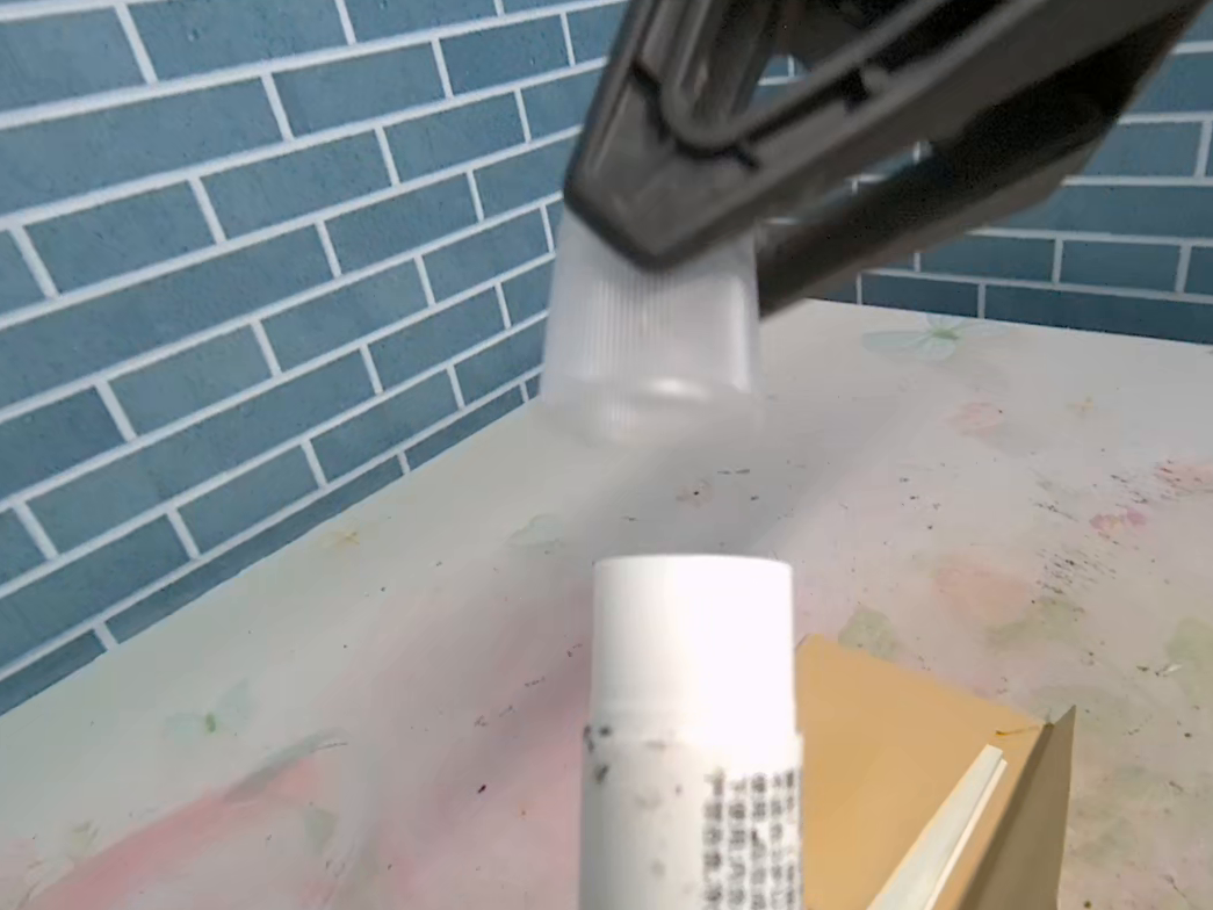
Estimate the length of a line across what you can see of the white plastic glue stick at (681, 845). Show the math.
Actual size: about 2.2 cm
Edge pixels: (582, 844), (799, 848)
Size in pixels = sqrt((799 - 582)^2 + (848 - 844)^2) = 217 px
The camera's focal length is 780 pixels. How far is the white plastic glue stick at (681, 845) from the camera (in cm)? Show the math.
Distance from the camera = focal length * actual size / size in pixels = 780 * 2.2 / 217 = 7.9 cm
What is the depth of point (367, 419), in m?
0.579
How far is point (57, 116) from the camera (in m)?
0.407
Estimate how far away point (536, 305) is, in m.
0.672
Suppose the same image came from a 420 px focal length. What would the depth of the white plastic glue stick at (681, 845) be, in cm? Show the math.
Distance from the camera = focal length * actual size / size in pixels = 420 * 2.2 / 217 = 4.3 cm
